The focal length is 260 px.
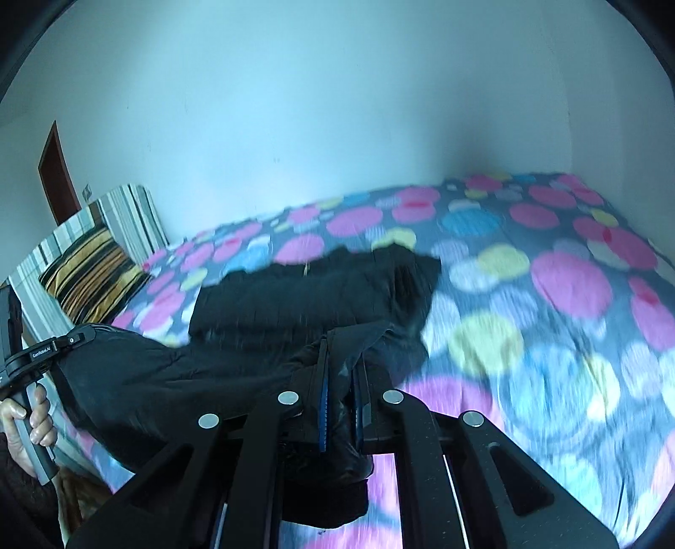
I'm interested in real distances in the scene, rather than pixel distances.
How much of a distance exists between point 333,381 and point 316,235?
23.54 inches

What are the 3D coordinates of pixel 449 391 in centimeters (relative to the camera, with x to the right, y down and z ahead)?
(11.8, 11.7, 24.9)

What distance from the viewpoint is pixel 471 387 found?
242 millimetres

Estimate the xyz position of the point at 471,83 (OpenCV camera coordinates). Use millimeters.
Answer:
(408, -627, 554)

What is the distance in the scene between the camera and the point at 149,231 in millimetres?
1013

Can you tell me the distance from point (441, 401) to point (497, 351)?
3.66 inches

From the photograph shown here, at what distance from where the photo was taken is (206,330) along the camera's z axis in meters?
0.39

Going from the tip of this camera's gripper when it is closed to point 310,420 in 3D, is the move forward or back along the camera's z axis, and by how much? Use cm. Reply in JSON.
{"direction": "back", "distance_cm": 5.9}

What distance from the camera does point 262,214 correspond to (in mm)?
973

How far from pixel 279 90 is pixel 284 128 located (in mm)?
144

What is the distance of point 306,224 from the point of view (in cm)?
74.1

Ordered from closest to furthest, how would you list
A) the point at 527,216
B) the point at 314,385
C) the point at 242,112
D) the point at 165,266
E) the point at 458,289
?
the point at 314,385, the point at 458,289, the point at 527,216, the point at 242,112, the point at 165,266

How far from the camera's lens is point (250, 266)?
2.091ft

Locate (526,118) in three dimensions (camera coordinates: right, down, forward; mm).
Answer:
(618, -549, 565)

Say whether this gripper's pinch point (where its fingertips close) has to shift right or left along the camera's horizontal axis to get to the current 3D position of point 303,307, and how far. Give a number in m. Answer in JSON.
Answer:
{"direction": "left", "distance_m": 0.054}

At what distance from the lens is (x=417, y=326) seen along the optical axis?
31.1 centimetres

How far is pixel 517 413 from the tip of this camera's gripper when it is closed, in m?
0.20

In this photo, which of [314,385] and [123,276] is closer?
[314,385]

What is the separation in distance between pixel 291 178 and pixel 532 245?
2.578 ft

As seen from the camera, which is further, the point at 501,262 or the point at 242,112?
the point at 242,112

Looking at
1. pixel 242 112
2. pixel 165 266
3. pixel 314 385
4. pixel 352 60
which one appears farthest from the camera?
pixel 165 266

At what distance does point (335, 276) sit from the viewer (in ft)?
1.30

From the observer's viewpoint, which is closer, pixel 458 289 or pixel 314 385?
pixel 314 385

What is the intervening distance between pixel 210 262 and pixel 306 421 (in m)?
0.79

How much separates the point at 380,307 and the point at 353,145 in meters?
0.66

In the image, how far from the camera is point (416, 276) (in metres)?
0.36

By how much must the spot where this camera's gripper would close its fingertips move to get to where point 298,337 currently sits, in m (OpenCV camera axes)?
(-0.056, 0.032, 0.197)
